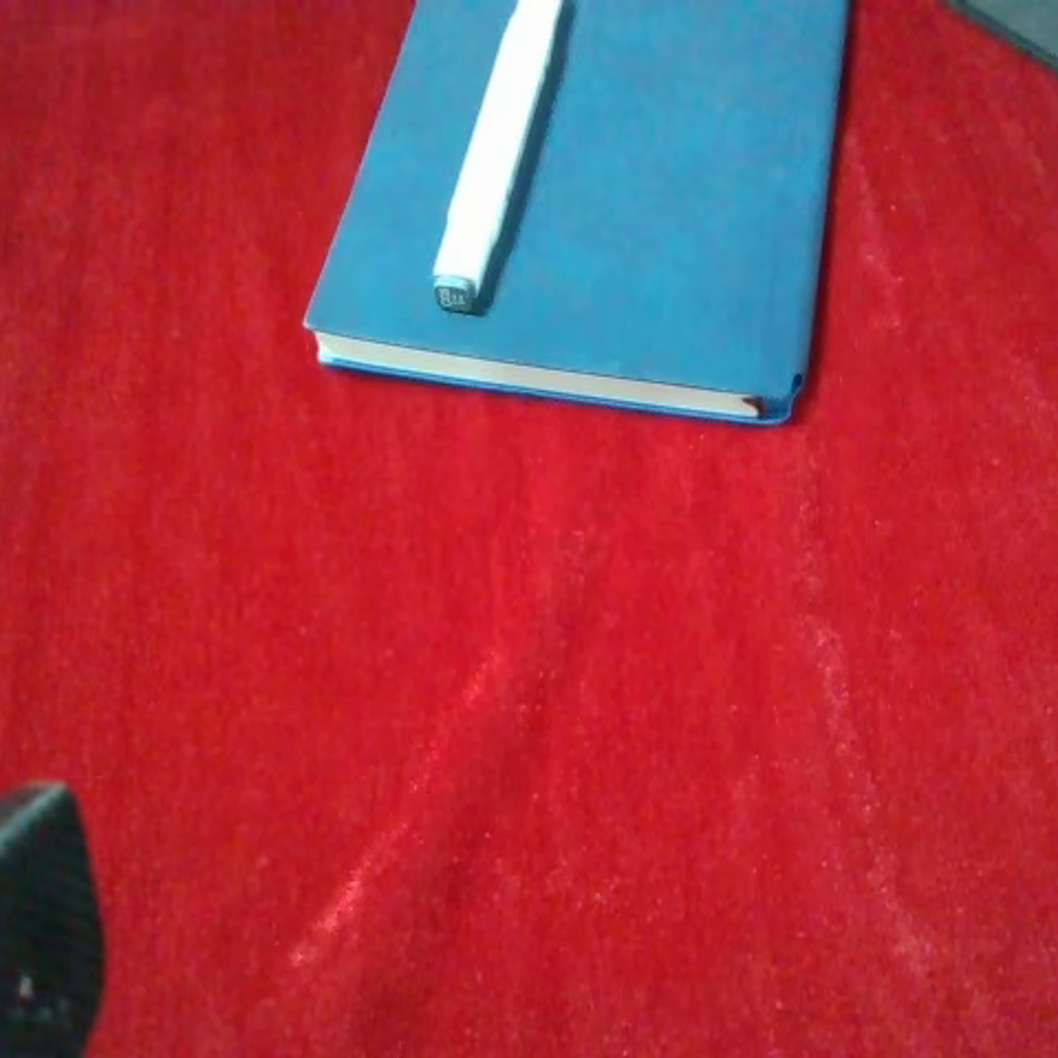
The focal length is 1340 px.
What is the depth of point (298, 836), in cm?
35.6
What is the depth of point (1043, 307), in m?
0.443
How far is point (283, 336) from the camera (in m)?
0.443
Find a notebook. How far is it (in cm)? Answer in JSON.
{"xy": [655, 265], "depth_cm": 43.6}
